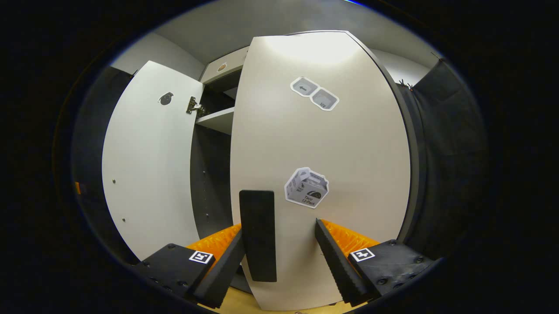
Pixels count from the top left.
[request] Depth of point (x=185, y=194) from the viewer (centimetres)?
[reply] Approximately 30.5 cm
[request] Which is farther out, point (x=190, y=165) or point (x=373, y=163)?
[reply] Point (x=190, y=165)
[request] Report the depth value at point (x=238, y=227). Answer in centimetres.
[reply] Approximately 12.7 cm
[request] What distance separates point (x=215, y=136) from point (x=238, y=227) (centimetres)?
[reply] Approximately 41.9 cm
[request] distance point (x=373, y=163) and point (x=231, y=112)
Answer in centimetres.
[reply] Approximately 33.6 cm
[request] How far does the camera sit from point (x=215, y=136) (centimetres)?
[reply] Approximately 45.6 cm
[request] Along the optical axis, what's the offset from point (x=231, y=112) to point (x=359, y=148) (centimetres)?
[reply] Approximately -18.2 cm
